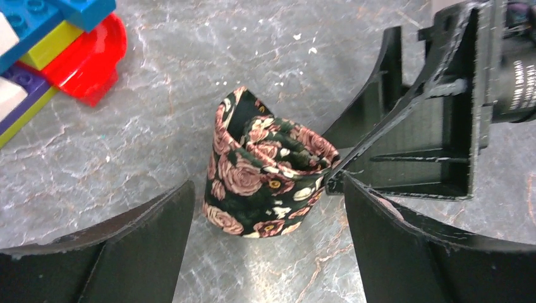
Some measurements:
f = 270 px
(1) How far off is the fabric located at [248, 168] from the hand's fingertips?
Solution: Looks like 2.0 cm.
